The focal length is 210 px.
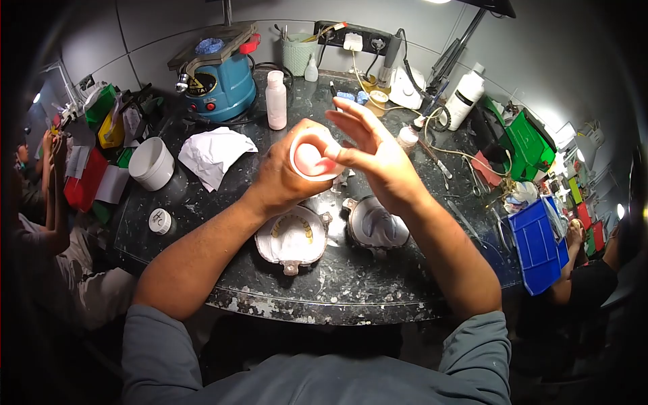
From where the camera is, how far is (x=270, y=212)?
247 mm

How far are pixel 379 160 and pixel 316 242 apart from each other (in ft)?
0.466

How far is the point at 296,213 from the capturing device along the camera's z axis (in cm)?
29.8

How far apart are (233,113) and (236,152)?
0.414 feet

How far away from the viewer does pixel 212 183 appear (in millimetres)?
315

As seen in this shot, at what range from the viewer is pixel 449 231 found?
0.219 meters

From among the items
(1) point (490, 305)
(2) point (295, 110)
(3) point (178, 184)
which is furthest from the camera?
(2) point (295, 110)

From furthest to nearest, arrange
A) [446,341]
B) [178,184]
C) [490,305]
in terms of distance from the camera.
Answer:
[178,184] → [446,341] → [490,305]

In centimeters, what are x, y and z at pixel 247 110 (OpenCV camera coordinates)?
(-18.1, -19.3, 40.3)

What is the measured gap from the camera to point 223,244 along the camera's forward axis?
0.733ft

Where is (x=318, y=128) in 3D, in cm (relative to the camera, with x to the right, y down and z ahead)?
(-1.4, -8.1, 23.3)

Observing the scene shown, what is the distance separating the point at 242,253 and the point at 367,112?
0.869 ft

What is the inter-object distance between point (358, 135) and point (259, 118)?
25.2 centimetres

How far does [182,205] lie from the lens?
299 millimetres

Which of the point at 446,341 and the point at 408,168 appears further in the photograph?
the point at 446,341

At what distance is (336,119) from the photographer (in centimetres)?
27.5

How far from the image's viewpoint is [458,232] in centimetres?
21.9

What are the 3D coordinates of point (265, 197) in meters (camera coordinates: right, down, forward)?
(-0.075, -0.001, 0.235)

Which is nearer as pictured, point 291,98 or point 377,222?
point 377,222

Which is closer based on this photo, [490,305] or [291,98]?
[490,305]

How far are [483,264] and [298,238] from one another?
262mm

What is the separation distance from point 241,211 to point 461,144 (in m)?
0.560

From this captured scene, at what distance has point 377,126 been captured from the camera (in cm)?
23.8
